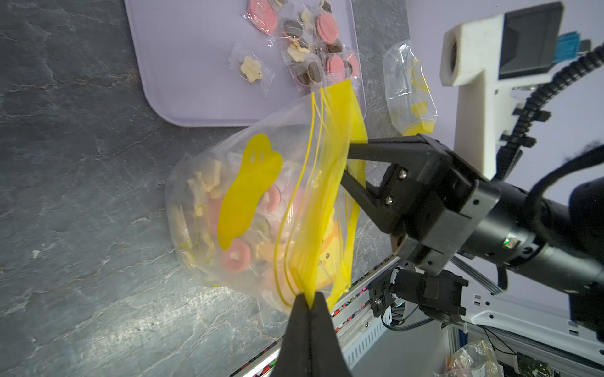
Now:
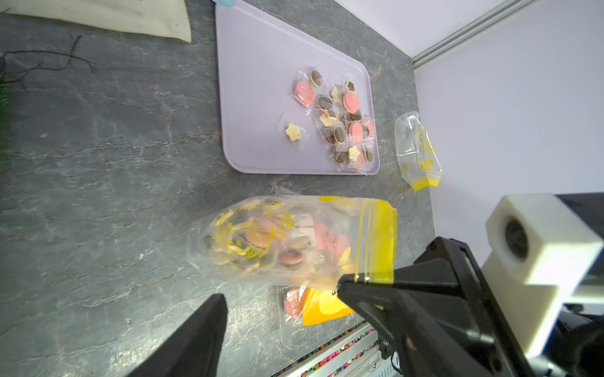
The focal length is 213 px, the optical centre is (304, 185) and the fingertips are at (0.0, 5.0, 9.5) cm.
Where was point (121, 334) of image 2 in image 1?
[26, 356]
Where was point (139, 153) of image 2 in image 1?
[0, 104]
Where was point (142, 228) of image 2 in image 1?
[29, 215]
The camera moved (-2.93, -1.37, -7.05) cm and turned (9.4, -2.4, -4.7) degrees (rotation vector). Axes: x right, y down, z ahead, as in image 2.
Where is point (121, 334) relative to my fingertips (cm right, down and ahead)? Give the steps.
In image 1: (26, 356)
Lens distortion: small
Without the rotation = (26, 356) rotated by (-9.4, 2.4, 4.7) degrees = (-5, 382)
Parallax in x = -5 − 121 = -126 px
Pixels from centre = -5 − 304 = -309 px
Depth = (focal length × move right − pixels from centre × move ahead) ÷ parallax = (213 × (-2.93) − (-309) × (-7.05)) ÷ (-126) = (-624.09 − 2178.45) ÷ (-126) = -2802.54 ÷ (-126) = 22.2 cm
Right of the camera ≈ -19.2 cm
Down from the camera ≈ 14.6 cm
Offset = (right, down, depth) − fingertips = (-19.2, 14.6, 22.2) − (0.0, 5.0, 9.5) = (-19.2, 9.6, 12.7) cm
Between the fingers? no
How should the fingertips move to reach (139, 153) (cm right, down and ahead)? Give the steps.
In image 1: (0, 104)
Lens distortion: small
Without the rotation = (0, 104) rotated by (-9.4, 2.4, 4.7) degrees = (46, 124)
Parallax in x = 46 − 139 = -93 px
Pixels from centre = 46 − 304 = -258 px
Depth = (focal length × move right − pixels from centre × move ahead) ÷ parallax = (213 × (-2.93) − (-258) × (-7.05)) ÷ (-93) = (-624.09 − 1818.9) ÷ (-93) = -2442.99 ÷ (-93) = 26.3 cm
Right of the camera ≈ -20.5 cm
Down from the camera ≈ -3.7 cm
Offset = (right, down, depth) − fingertips = (-20.5, -3.7, 26.3) − (0.0, 5.0, 9.5) = (-20.5, -8.7, 16.8) cm
Between the fingers? no
